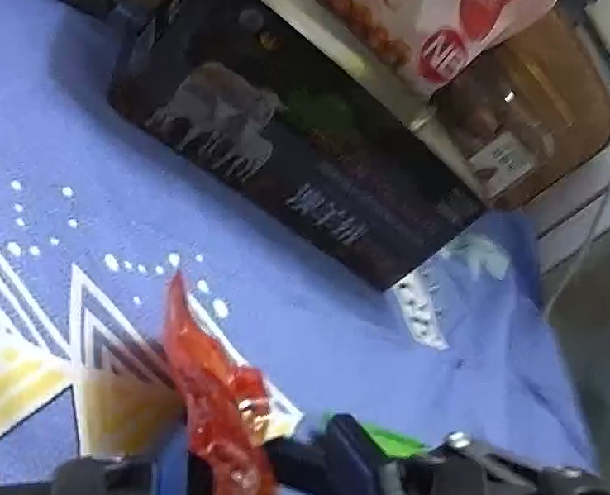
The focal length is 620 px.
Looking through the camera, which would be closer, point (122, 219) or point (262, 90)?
point (122, 219)

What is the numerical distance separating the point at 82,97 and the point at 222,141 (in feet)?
0.231

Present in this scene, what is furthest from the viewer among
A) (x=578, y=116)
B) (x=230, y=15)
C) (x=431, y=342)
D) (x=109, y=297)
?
(x=578, y=116)

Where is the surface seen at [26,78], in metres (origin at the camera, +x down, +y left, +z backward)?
(-0.069, 0.110, -0.222)

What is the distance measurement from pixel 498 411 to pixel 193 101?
10.26 inches

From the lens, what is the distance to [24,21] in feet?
0.820

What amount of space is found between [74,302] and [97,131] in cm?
9.2

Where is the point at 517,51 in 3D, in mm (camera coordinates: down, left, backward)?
(-165, -178, -477)

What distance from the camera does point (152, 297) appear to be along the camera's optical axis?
203mm

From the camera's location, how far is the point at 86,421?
15.4 cm

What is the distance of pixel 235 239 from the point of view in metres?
0.273

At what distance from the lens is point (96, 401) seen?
16.1 centimetres

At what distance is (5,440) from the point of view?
0.424 feet

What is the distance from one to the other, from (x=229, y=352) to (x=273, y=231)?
102 millimetres

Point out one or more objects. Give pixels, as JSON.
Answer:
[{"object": "red snack packet", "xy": [228, 447]}]

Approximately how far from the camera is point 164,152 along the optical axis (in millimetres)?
276

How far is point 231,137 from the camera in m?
0.286

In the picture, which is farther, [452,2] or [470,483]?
[452,2]
